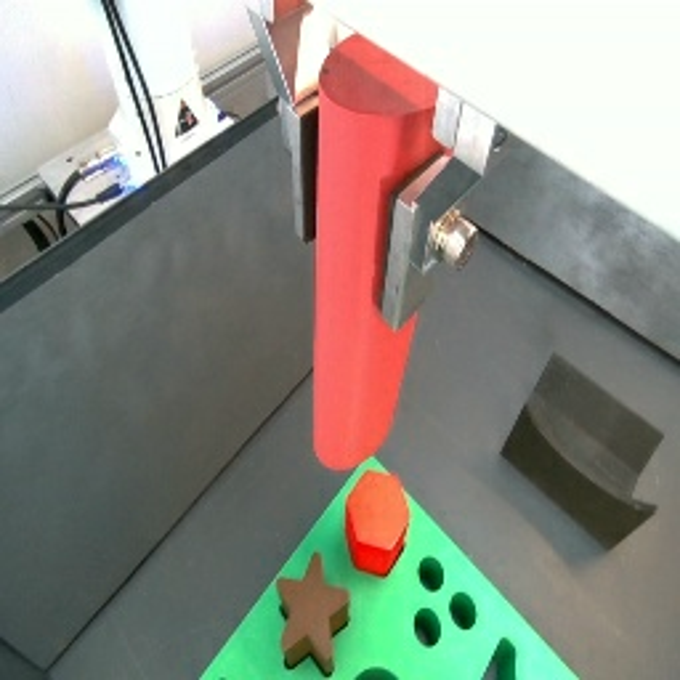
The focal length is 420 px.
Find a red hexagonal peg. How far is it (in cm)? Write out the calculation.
Position in the image: (375, 511)
Opposite edges: (346, 523), (407, 523)
Span in the image = 407 - 346 = 61 px
Real span ≈ 4.7 cm
Depth = focal length * real span / span in the image = 420 * 4.7 / 61 = 32.4 cm
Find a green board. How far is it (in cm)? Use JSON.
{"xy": [436, 614], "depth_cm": 33.4}
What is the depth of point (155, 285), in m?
0.404
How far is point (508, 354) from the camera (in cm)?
51.9
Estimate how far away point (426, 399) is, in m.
0.488
